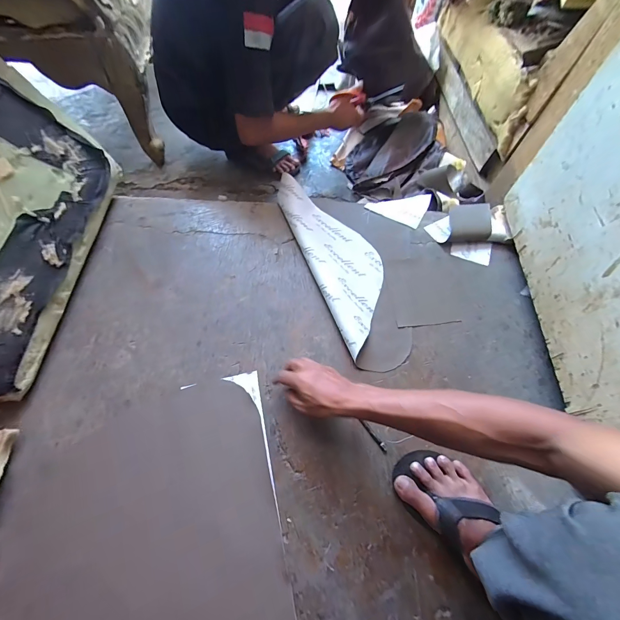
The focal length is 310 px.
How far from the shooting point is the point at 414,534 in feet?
1.642

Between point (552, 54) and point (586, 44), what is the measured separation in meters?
0.080

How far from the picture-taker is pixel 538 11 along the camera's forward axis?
0.651 m

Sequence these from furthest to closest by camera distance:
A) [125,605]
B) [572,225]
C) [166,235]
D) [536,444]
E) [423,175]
1. [423,175]
2. [166,235]
3. [572,225]
4. [125,605]
5. [536,444]

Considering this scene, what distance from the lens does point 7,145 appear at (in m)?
0.552

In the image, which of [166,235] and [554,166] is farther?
[166,235]

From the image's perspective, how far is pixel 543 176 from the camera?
2.025ft

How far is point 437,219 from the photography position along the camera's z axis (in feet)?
2.546

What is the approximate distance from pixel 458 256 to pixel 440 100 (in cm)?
69.5

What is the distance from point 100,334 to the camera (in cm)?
61.9

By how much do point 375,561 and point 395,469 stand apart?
0.437ft

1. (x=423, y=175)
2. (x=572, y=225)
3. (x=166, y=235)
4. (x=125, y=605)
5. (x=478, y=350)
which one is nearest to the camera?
(x=125, y=605)

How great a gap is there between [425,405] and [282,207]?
0.564 metres

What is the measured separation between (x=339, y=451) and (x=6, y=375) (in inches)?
22.40

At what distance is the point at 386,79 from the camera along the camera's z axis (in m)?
0.874

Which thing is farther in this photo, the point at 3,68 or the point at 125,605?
the point at 3,68

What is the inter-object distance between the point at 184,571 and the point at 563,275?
2.609 ft

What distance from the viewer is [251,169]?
1004 millimetres

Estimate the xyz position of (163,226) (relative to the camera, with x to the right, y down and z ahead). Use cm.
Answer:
(-34.6, -19.6, 74.1)

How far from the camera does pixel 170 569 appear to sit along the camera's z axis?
47.6cm

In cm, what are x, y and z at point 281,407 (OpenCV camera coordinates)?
(-5.3, 17.9, 57.8)

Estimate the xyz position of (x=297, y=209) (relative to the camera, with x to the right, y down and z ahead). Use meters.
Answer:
(-0.031, -0.239, 0.745)
